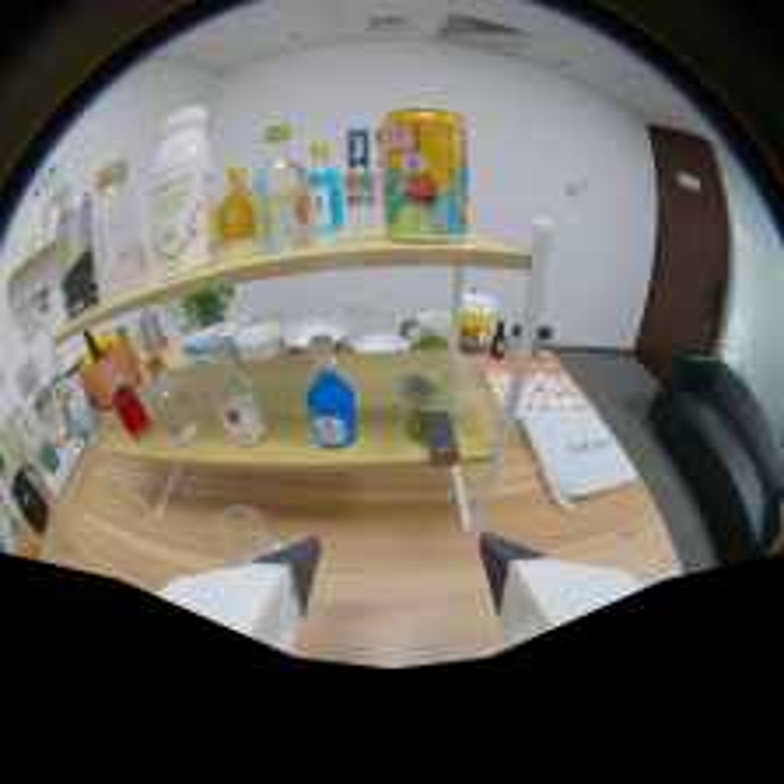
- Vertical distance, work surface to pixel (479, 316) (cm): 11.2
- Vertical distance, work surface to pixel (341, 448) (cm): 16.0
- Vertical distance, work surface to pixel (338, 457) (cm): 15.9
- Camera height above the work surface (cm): 35.6
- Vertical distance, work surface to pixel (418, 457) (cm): 15.8
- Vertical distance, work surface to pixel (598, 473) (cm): 1.9
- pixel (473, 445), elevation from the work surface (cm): 15.8
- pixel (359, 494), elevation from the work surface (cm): 0.0
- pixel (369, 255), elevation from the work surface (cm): 32.6
